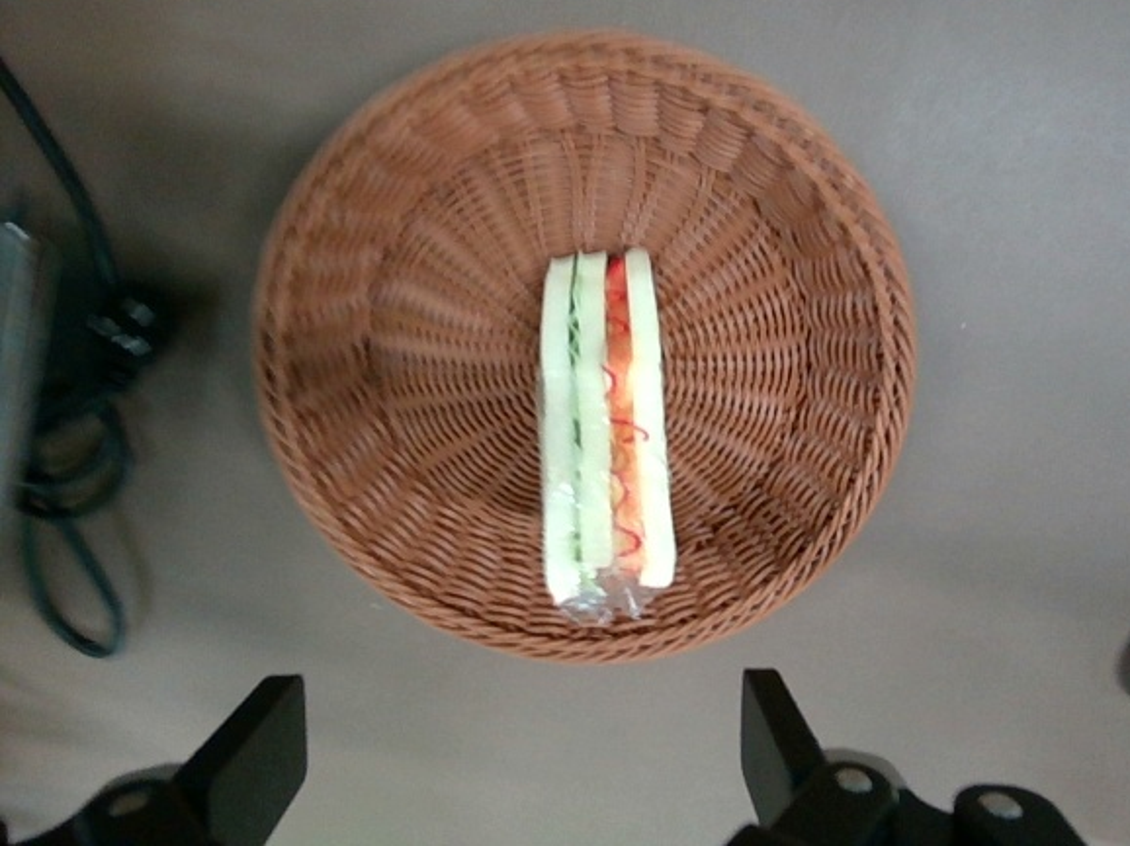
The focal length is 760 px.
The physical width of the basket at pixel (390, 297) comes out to 286 millimetres.
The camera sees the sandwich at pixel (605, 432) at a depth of 304 millimetres.
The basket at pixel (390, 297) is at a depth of 365 millimetres.
